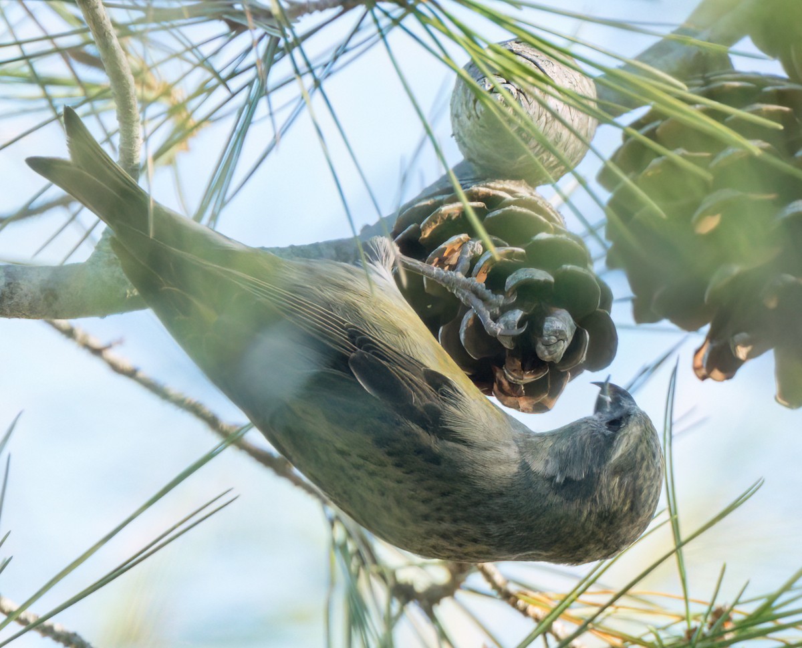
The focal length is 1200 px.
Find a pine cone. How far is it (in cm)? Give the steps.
Position in the image: (512, 273)
Endpoints: (436, 195), (574, 376)
Span in pixels = √((574 − 436)² + (376 − 195)²) = 228 px
Actual span ≈ 4.9 cm
Depth = focal length × actual span / span in pixels = 1200 × 4.9 / 228 = 25.8 cm
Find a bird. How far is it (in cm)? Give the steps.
Position in the image: (372, 391)
Endpoints: (25, 160), (627, 545)
Span in pixels = √((627 − 25)² + (545 − 160)²) = 715 px
Actual span ≈ 15.6 cm
Depth = focal length × actual span / span in pixels = 1200 × 15.6 / 715 = 26.2 cm
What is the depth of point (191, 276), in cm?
26.8
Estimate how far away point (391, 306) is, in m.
0.279
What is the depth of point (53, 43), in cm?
21.7
